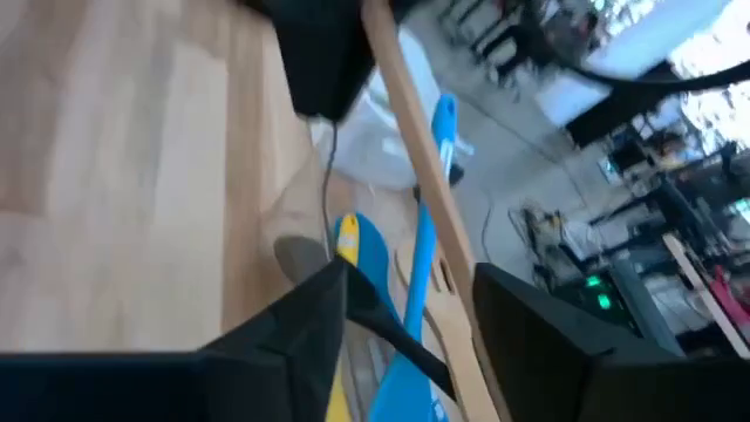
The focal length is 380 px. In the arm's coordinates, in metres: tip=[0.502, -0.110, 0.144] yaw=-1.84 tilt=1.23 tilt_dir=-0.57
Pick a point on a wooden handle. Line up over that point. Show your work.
Wooden handle: at (379, 22)
Where the gripper would land: (200, 406)
Error right in the image ≈ -0.034 m, after correcting for the viewing angle (in raw pixels, the point is right of the landing spot)
Error up in the image ≈ 0.079 m
Image right, in the arm's axes = (cos(yaw), sin(yaw)) = (cos(-1.84), sin(-1.84)) = (-0.266, -0.964)
Image up, in the arm's axes = (-sin(yaw), cos(yaw)) = (0.964, -0.266)
Move = error right × image right + error up × image up = -0.034 × (-0.266, -0.964) + 0.079 × (0.964, -0.266) = (0.085, 0.012) m
Goal = tip + move = (0.502, -0.110) + (0.085, 0.012) = (0.587, -0.098) m
Length of the move = √(0.085² + 0.012²) = 0.086 m
Lined up to begin with (within 0.02 m)? 0.086 ≥ 0.02, so no
